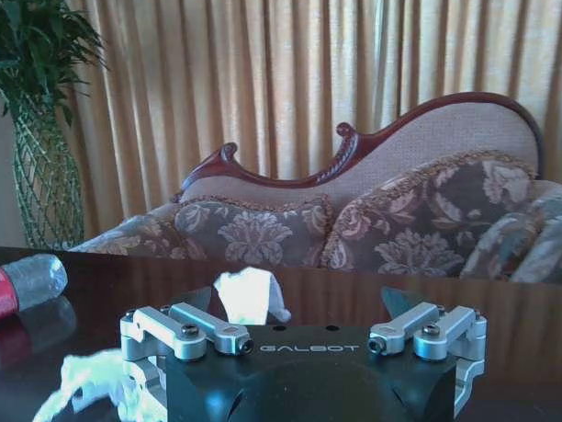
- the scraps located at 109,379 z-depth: 30.8 cm
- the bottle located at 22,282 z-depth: 44.3 cm
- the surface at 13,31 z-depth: 164.8 cm
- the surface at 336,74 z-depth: 207.8 cm
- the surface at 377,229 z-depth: 138.4 cm
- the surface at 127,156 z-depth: 253.9 cm
